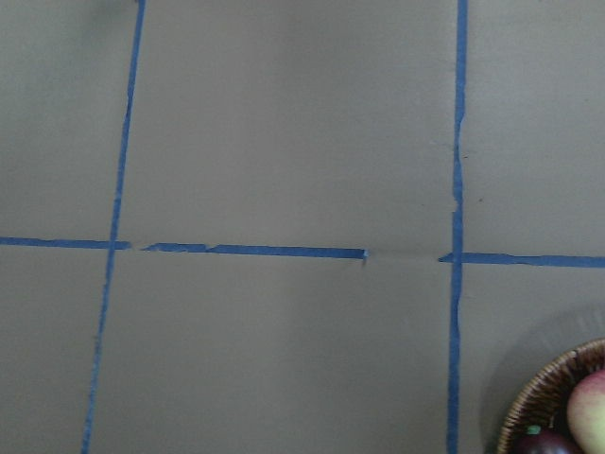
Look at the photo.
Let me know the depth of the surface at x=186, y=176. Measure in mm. 519 mm
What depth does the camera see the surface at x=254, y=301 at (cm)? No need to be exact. 47 cm
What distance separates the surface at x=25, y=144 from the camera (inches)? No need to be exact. 23 in
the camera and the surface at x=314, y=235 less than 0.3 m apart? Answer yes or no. No
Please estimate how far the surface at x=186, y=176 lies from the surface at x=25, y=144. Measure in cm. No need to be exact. 25 cm
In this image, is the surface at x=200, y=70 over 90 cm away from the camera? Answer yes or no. No
